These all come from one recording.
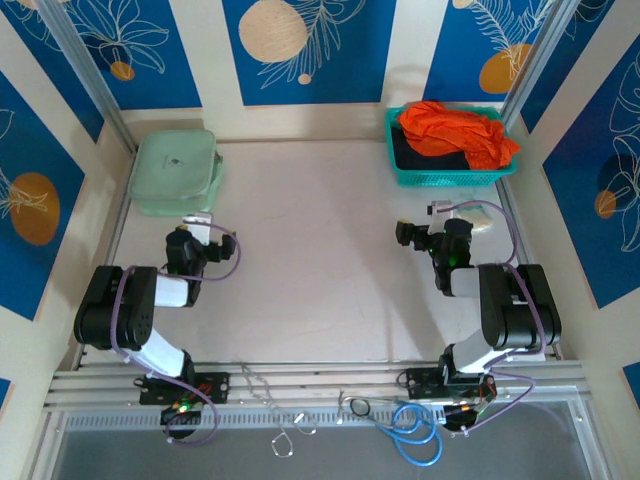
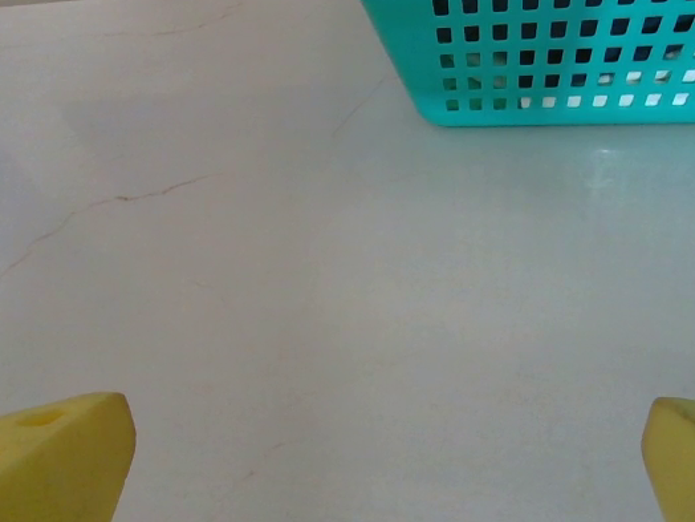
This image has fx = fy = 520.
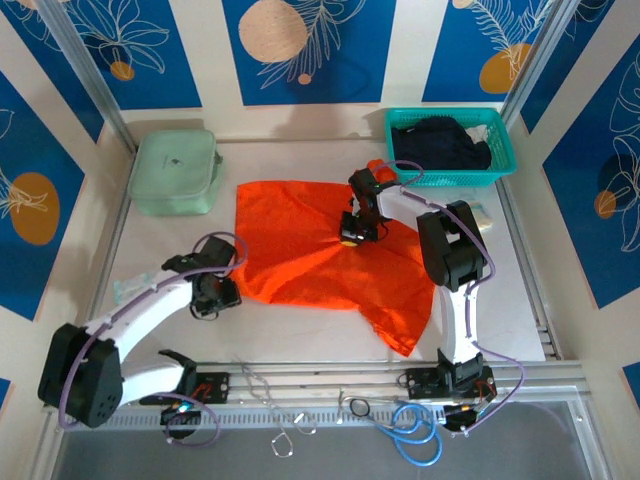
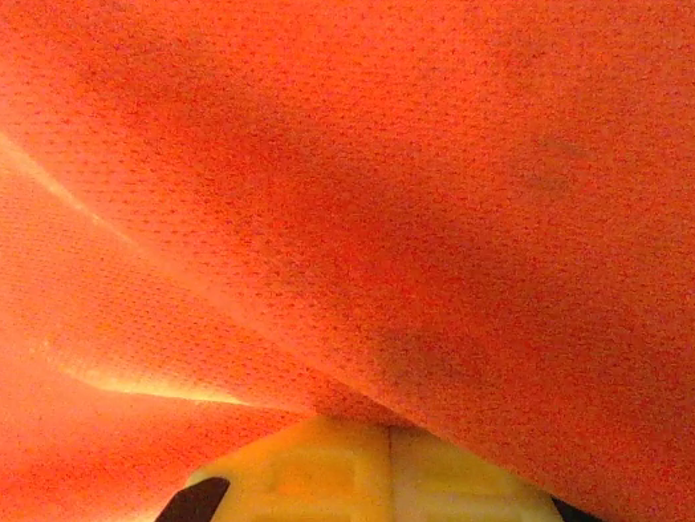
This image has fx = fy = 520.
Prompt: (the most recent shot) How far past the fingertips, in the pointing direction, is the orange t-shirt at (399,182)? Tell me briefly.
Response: About 0.2 in, forward only.

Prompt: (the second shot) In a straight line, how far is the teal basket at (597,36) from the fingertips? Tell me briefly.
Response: Estimated at 6.5 in.

